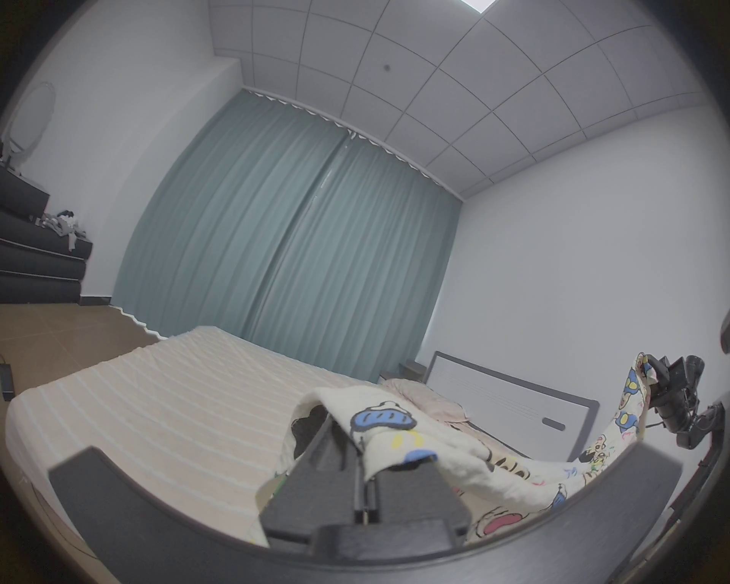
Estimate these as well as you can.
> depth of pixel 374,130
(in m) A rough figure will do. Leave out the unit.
1.9
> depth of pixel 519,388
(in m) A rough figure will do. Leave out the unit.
1.0
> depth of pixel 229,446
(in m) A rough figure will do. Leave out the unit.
0.4
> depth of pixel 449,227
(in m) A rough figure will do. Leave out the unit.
2.4
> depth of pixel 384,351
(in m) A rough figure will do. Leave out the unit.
2.1
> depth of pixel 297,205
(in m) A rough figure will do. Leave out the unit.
1.8
